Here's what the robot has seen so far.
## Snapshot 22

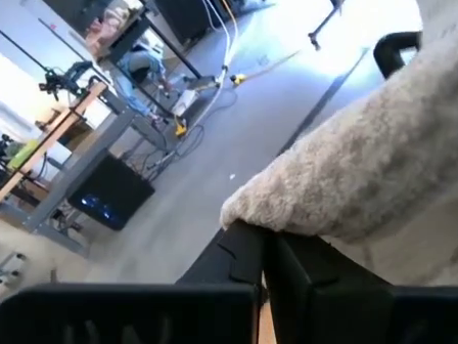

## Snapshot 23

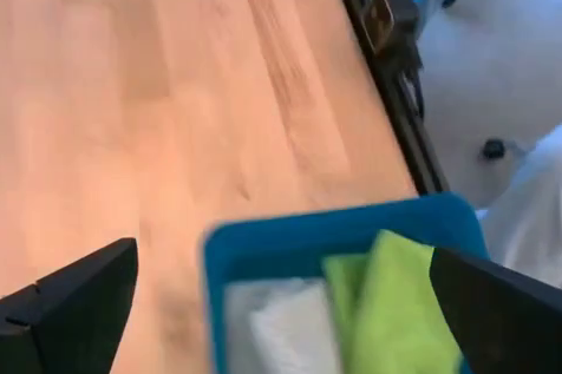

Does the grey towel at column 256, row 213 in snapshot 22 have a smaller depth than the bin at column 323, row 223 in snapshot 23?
Yes
